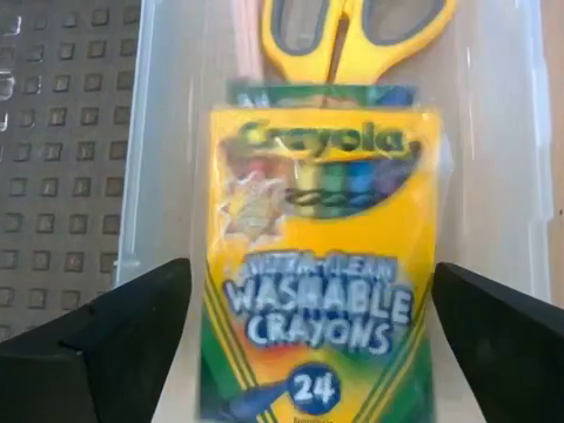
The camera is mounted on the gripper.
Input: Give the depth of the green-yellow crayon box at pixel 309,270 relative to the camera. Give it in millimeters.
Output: About 114 millimeters
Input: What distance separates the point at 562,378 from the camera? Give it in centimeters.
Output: About 6 centimeters
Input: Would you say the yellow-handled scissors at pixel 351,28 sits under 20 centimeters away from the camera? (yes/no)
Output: Yes
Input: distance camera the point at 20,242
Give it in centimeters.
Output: About 17 centimeters
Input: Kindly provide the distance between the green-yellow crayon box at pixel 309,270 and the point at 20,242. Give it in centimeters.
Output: About 14 centimeters
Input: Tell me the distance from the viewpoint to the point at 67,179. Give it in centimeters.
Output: About 17 centimeters
